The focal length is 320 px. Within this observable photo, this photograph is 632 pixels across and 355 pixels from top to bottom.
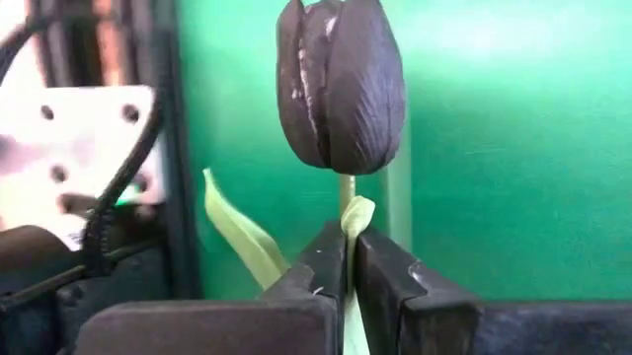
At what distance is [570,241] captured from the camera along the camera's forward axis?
0.12 metres

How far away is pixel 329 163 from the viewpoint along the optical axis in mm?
91

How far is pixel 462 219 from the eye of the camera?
0.413 feet

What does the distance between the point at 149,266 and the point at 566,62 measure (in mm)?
176

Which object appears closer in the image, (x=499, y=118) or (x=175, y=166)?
(x=499, y=118)

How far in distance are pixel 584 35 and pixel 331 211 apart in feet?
0.36

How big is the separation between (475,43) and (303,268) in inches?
3.90

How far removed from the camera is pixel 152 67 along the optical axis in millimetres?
142

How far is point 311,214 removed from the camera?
0.14 m

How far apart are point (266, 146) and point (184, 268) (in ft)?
0.23

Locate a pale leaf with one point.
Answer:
(242, 237)

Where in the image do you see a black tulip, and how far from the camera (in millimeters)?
(341,83), 80 millimeters

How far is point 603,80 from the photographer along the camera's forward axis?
103mm

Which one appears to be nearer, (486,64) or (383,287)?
(383,287)

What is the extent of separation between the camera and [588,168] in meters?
0.11

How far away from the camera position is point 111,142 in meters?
0.14

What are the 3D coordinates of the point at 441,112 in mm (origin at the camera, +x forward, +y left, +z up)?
(120, -46, 26)

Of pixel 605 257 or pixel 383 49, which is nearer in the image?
pixel 383 49

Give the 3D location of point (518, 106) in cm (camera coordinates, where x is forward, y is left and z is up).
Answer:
(11.2, -7.1, 2.6)
